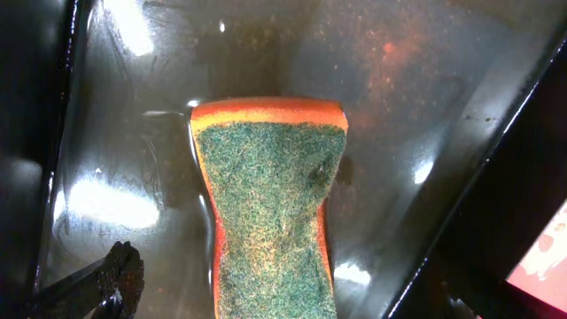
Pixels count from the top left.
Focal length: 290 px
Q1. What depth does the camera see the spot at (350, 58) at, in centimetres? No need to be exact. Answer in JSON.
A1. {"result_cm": 11}

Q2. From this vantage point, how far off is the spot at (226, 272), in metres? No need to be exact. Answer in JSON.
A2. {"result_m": 0.11}

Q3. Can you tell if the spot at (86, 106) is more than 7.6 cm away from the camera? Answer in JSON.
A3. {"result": true}

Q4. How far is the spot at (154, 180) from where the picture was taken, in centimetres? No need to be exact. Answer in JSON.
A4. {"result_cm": 12}

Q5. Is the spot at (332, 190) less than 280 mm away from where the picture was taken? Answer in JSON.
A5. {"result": true}

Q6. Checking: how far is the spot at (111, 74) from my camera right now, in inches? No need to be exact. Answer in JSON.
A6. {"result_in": 4}

